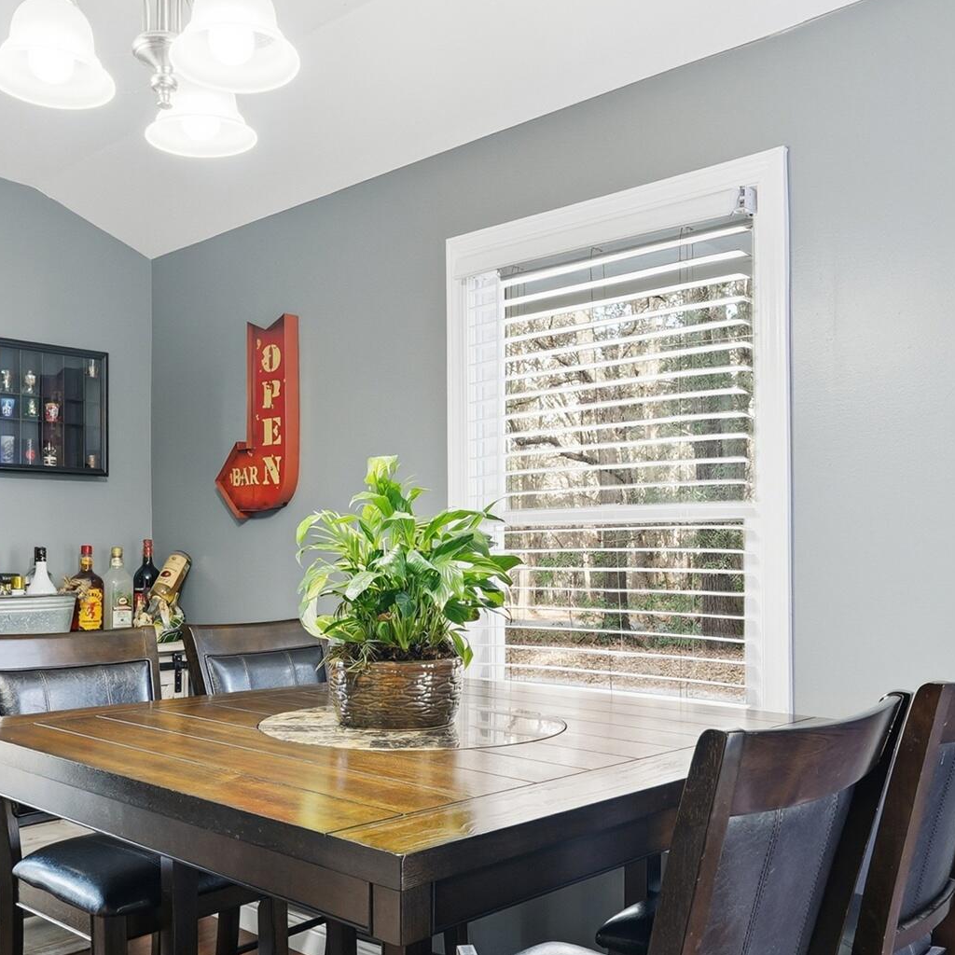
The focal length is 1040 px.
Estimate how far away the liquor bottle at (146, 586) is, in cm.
367.0
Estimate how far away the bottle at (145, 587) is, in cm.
367.0
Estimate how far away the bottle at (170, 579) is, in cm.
358.0
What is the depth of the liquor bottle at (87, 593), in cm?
344.0
